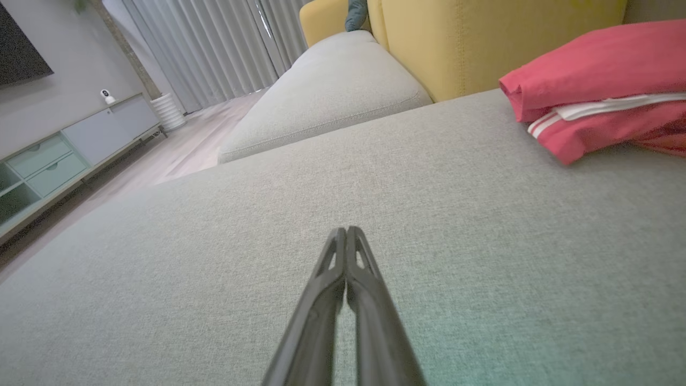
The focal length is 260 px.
As seen in the photo, which lies farther from the camera: pixel (110, 114) or pixel (84, 279)?

pixel (110, 114)

What's the depth to pixel (231, 23) in centimetres?

318

Estimate the distance from the camera to pixel (195, 87). Answer in centimetres.

365

